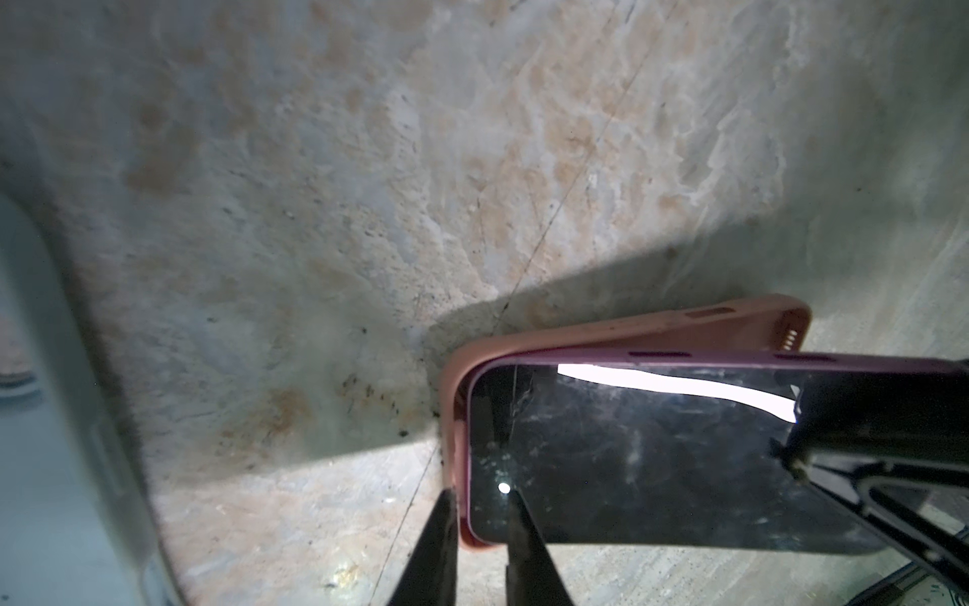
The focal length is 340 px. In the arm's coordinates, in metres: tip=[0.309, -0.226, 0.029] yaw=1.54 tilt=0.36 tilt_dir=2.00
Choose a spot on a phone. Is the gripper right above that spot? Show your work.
Phone: pixel (627, 438)
Where the gripper would land: (462, 477)
Gap right in the picture ≈ 0.048 m
Gap up in the picture ≈ 0.011 m
Picture right, in the arm's axes = (cos(yaw), sin(yaw)) = (cos(1.54), sin(1.54)) = (0.031, 1.000)
Picture up, in the arm's axes = (-sin(yaw), cos(yaw)) = (-1.000, 0.031)
Move = gap right * picture right + gap up * picture up = 0.048 * (0.031, 1.000) + 0.011 * (-1.000, 0.031) = (-0.010, 0.048) m
New position = tip + move = (0.309, -0.226) + (-0.010, 0.048) = (0.299, -0.178) m
Length of the move = sqrt((-0.010)^2 + 0.048^2) = 0.049 m
Lined up (within 0.02 m)? 0.049 >= 0.02, so no
